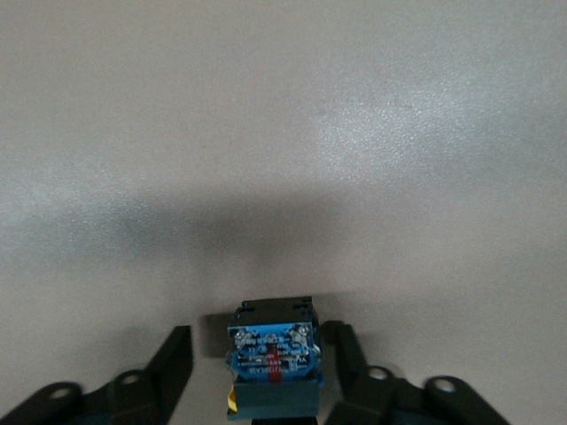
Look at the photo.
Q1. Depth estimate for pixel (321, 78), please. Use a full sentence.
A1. Relative to the camera, pixel (321, 78) sits at a depth of 145 millimetres.

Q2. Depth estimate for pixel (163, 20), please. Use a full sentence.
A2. Relative to the camera, pixel (163, 20) sits at a depth of 146 millimetres.

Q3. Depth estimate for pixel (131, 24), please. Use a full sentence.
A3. Relative to the camera, pixel (131, 24) sits at a depth of 147 millimetres.

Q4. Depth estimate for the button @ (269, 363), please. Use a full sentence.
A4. Relative to the camera, the button @ (269, 363) sits at a depth of 132 millimetres.

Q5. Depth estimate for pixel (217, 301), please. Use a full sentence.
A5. Relative to the camera, pixel (217, 301) sits at a depth of 159 millimetres.

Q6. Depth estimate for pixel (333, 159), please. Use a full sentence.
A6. Relative to the camera, pixel (333, 159) sits at a depth of 148 millimetres.

